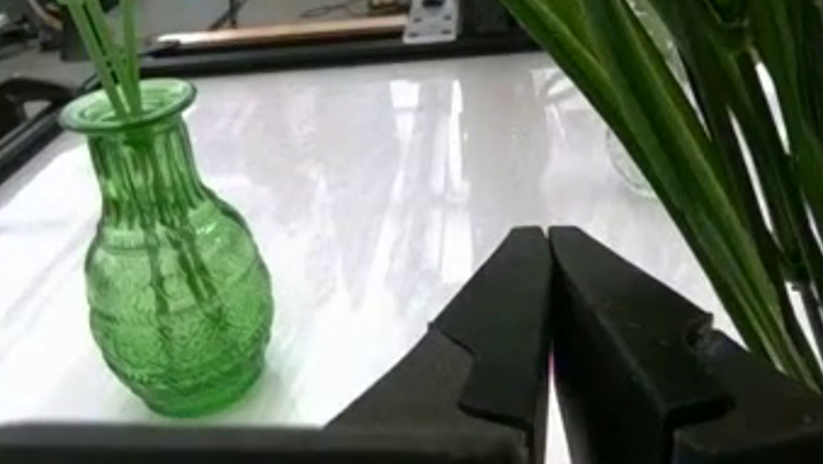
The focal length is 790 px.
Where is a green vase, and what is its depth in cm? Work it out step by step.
Position in the image: (171, 266)
Edge pixels: (85, 262), (250, 234)
Span in pixels = sqrt((250 - 85)^2 + (262 - 234)^2) = 167 px
Actual span: about 6.4 cm
Distance from the camera = focal length * actual span / span in pixels = 790 * 6.4 / 167 = 30.3 cm
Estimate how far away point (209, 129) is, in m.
0.60
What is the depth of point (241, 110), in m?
0.63
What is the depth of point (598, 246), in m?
0.10
